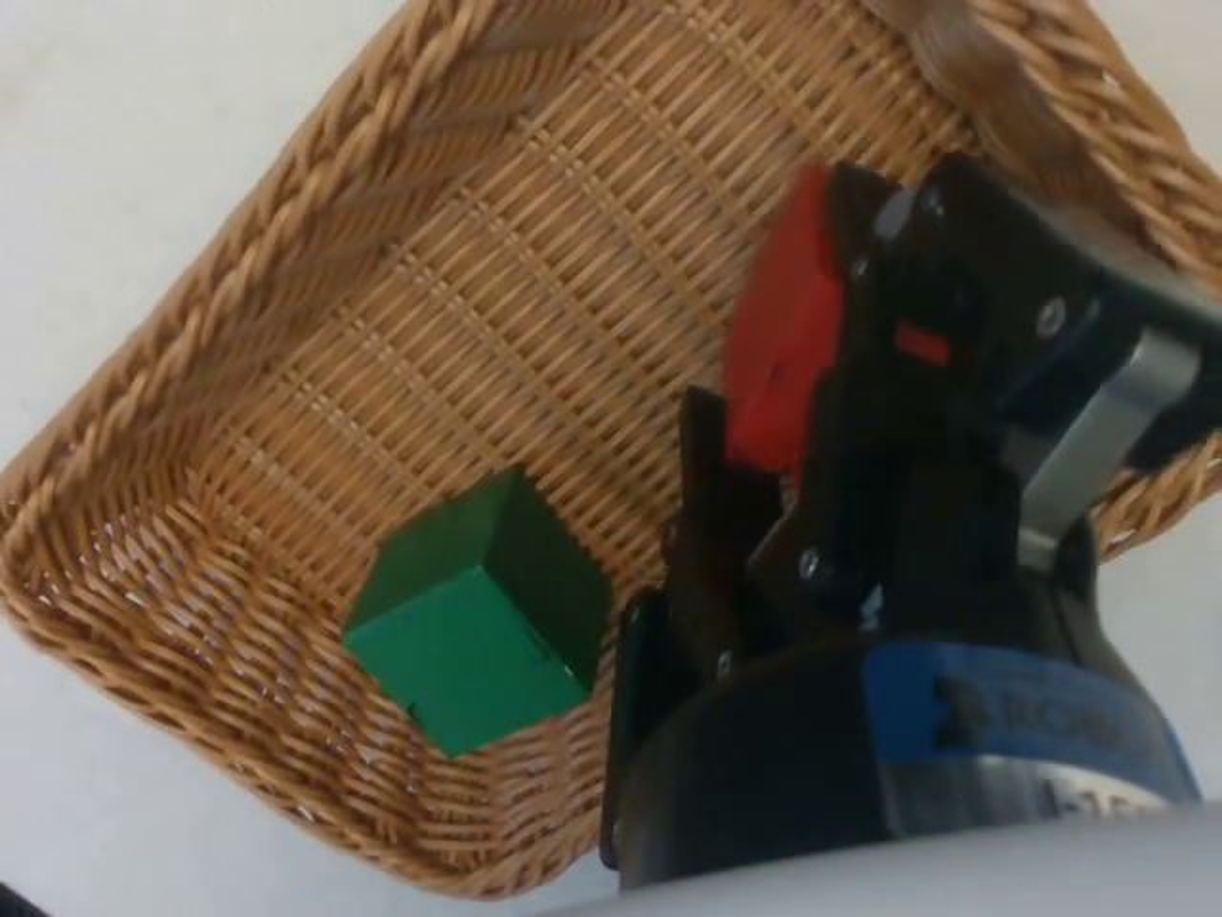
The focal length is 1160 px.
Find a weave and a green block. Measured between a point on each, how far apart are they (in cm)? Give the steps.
Weave: pixel (249, 249), depth ~ 26.3 cm
Green block: pixel (478, 612), depth ~ 29.9 cm
Offset in the image plane ~ 9.8 cm
Depth offset = 29.9 - 26.3 = 3.6 cm
Straight-line distance = sqrt(offset in the image plane**2 + depth offset**2) = sqrt(9.8**2 + 3.6**2) = 10.4 cm
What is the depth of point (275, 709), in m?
0.356
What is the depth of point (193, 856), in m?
0.472
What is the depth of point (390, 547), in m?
0.341
